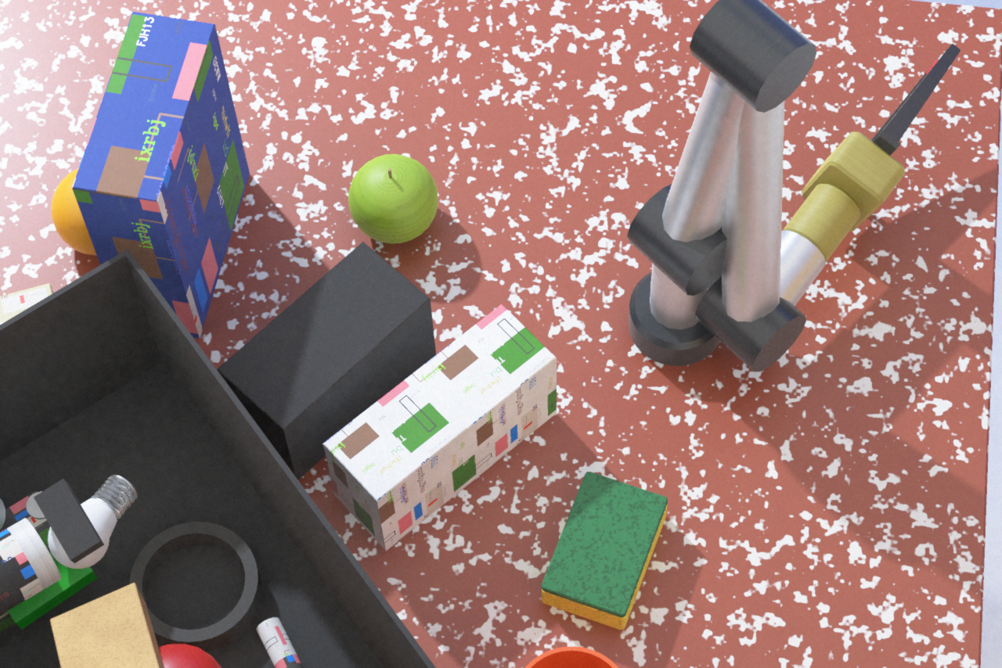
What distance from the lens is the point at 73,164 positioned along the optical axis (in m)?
1.827

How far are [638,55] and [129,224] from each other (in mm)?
493

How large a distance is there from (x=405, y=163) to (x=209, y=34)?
202 mm

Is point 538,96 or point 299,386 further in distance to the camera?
point 538,96

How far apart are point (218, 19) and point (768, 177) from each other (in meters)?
0.582

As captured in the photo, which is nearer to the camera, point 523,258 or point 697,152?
point 697,152

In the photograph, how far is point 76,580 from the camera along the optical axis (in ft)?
5.206

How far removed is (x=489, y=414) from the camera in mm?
1611

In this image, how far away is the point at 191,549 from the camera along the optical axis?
5.443 feet

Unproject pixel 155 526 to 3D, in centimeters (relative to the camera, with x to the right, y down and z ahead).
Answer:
(-26.2, 14.6, 166.8)

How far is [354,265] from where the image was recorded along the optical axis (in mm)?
1668

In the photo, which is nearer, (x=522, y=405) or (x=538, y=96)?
(x=522, y=405)

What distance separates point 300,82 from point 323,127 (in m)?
0.051

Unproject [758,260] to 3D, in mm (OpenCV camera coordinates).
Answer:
(187, -53, 1598)

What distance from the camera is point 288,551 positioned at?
1.656m

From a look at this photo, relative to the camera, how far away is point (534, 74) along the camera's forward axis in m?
1.859

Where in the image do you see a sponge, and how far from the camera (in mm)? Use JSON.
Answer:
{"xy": [604, 550], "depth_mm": 1620}

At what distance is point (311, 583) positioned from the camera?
5.393 feet
